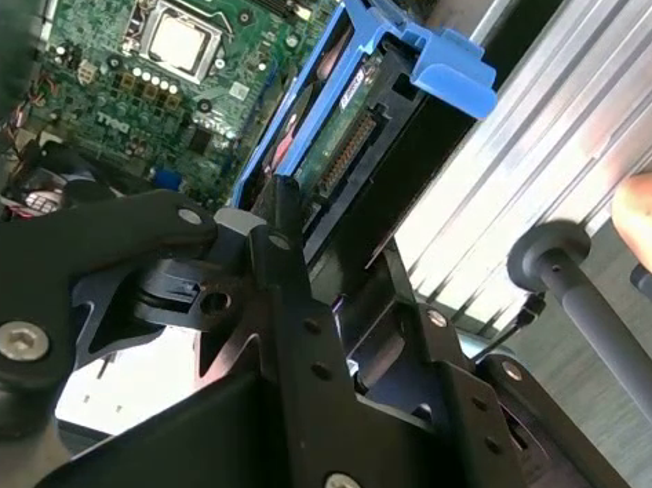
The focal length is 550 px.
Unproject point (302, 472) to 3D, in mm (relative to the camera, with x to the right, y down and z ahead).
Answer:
(-3, 28, 65)

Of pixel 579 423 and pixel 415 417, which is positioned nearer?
pixel 415 417

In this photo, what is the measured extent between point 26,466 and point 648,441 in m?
2.579

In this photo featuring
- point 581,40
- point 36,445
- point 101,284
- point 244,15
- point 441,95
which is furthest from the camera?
point 581,40

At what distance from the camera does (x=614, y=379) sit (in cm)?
194.5

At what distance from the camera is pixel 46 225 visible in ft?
0.283

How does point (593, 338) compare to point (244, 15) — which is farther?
point (593, 338)

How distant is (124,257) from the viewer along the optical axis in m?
0.090

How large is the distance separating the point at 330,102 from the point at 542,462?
0.329 feet

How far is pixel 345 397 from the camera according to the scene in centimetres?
8.1

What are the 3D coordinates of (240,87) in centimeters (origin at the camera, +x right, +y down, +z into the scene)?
(-6.8, -12.3, 43.1)

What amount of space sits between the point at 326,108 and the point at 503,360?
7.9 centimetres

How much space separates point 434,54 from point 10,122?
15.63 inches

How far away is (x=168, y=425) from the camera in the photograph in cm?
6.9

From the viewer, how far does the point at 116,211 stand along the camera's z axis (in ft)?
0.323

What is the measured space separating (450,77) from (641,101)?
44.6cm

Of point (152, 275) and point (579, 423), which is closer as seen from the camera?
point (152, 275)

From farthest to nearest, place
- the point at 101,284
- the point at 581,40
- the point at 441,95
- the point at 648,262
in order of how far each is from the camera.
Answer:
the point at 648,262, the point at 581,40, the point at 441,95, the point at 101,284

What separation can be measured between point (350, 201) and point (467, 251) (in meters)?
0.436

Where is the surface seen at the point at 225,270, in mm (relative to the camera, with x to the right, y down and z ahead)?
(-22, 6, 116)

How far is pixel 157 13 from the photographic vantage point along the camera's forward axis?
0.392 metres

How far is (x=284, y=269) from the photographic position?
0.350 ft

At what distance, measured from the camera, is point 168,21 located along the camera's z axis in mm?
395
